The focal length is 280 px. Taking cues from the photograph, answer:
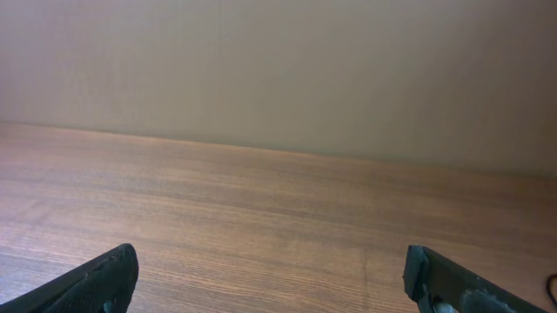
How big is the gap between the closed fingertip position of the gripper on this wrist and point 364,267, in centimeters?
28.6

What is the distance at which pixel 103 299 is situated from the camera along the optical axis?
0.077m

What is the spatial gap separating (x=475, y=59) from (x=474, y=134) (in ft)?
0.499

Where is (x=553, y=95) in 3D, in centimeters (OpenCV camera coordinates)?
(52.5, -11.5, 53.0)

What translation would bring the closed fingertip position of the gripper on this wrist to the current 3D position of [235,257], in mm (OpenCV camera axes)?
(-49, 90, 251)

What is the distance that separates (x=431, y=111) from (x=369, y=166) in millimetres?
167

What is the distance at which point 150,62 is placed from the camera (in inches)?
24.38

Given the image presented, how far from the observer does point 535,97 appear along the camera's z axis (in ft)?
1.758

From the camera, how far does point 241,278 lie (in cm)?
31.7

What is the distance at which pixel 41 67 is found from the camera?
0.662 m

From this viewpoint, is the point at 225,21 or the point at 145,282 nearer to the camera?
the point at 145,282

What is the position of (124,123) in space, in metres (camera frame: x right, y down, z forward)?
(-0.373, -0.079, 0.696)

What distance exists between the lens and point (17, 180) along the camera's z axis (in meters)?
0.482

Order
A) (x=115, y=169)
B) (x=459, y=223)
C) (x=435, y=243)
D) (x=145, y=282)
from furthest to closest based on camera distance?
(x=115, y=169) → (x=459, y=223) → (x=435, y=243) → (x=145, y=282)

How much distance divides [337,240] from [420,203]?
0.188m

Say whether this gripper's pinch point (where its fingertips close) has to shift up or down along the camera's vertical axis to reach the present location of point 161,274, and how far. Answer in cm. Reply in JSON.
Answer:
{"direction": "down", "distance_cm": 9.9}

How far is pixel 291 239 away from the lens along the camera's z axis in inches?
15.00

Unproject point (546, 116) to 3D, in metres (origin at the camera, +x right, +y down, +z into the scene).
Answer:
(0.530, -0.076, 0.547)

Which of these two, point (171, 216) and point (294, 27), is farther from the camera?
point (294, 27)

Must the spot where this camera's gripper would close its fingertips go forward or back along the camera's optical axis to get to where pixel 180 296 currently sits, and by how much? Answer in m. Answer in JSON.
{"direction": "forward", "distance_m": 0.198}

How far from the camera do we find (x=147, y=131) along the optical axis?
696 mm

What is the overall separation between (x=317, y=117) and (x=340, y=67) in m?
0.115

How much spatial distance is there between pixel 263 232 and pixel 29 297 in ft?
1.117

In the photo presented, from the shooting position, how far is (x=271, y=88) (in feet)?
1.984

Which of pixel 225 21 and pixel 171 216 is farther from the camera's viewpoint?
pixel 225 21

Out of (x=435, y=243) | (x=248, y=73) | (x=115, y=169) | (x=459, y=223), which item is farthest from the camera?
(x=248, y=73)
